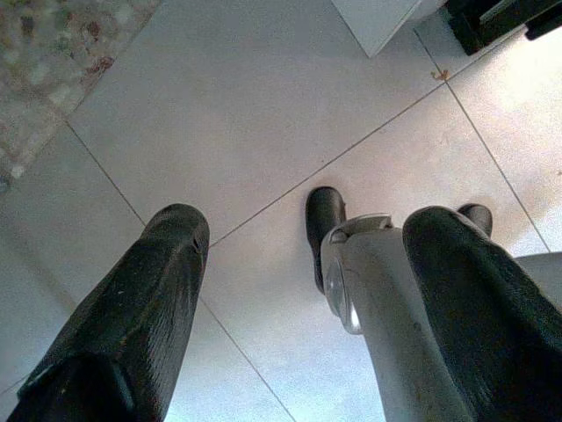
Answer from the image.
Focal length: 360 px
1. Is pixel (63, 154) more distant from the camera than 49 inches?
No.
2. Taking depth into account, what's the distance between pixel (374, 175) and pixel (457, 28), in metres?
The distance is about 0.261 metres.
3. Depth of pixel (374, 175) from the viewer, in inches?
Maybe 24.2 inches.
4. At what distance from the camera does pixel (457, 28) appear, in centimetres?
That's 55.9 centimetres.
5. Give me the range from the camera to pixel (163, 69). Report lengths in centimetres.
I'd estimate 59.9 centimetres.
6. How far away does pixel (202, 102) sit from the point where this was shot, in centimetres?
Roughly 60.3 centimetres from the viewpoint.
